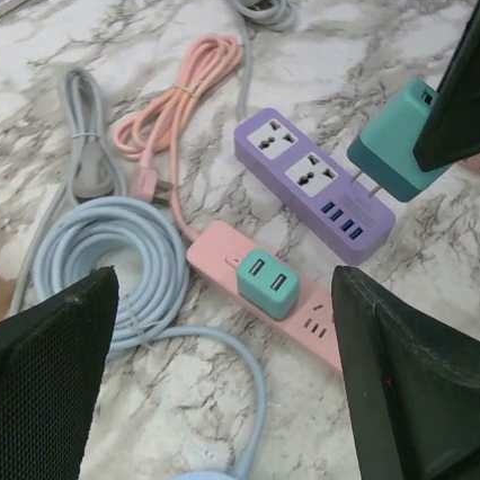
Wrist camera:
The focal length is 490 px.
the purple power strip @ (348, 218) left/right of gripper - right
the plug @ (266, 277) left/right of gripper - right
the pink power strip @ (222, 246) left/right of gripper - left
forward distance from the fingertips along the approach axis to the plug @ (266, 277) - 3.8 in
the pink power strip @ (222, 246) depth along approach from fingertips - 5.9 in
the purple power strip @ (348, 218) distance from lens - 15.5 in
